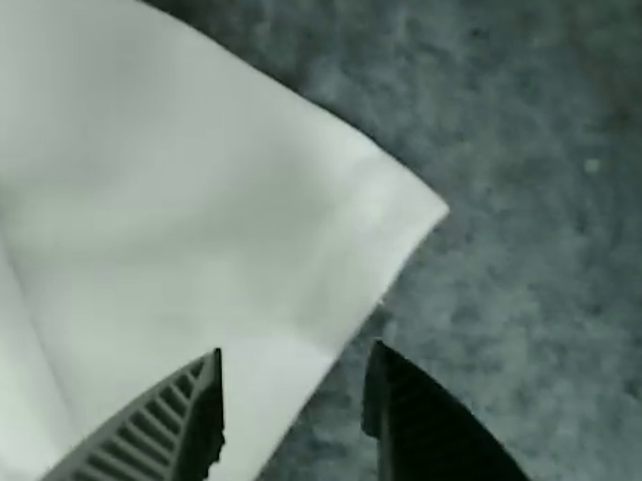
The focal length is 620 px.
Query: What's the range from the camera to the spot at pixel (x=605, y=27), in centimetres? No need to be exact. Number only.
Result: 12
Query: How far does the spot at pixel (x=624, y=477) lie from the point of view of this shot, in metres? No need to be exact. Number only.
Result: 0.16
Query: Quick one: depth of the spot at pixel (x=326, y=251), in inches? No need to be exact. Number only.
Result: 5
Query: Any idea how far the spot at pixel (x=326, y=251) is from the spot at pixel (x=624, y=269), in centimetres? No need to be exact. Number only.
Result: 6
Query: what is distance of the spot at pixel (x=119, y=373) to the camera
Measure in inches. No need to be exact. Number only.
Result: 6
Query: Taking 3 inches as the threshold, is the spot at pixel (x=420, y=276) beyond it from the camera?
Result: Yes
